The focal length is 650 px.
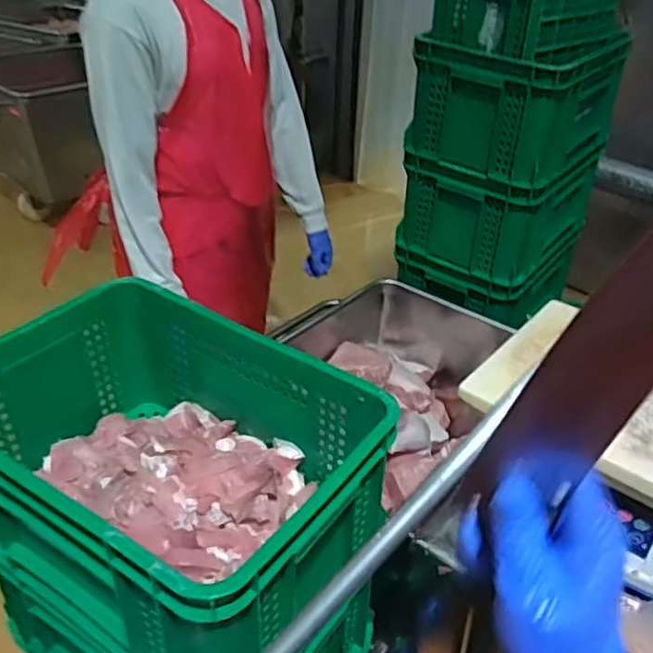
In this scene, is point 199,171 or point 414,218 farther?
point 414,218

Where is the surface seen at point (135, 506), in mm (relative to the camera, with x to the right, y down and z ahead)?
(-238, 227, 841)

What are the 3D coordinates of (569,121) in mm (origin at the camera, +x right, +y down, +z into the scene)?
(531, -448, 1399)

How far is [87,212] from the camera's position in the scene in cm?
160.1

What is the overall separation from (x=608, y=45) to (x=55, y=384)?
1.395 metres

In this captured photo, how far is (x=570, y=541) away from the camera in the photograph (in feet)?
0.990

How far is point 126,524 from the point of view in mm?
832

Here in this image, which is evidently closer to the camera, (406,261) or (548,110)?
(548,110)

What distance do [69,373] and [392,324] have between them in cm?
93.0

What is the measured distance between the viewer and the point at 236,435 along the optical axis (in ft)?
3.462

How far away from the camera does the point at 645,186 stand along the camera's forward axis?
240.8 cm

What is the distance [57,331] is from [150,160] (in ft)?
1.558

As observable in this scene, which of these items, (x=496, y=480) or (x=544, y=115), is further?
(x=544, y=115)

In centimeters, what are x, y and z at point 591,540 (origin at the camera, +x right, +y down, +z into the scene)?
(12.6, 10.1, 29.9)

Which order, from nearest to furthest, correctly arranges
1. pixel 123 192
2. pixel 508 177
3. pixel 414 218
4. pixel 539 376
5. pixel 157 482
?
pixel 539 376, pixel 157 482, pixel 123 192, pixel 508 177, pixel 414 218

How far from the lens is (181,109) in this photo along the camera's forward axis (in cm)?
131.4

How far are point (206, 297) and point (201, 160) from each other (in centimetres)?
29.9

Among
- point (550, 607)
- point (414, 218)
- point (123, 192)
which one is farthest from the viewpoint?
point (414, 218)

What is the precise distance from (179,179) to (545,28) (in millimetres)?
821

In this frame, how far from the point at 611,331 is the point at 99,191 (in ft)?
5.023

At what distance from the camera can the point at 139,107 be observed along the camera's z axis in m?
1.264

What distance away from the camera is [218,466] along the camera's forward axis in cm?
85.4

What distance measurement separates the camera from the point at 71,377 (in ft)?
3.425
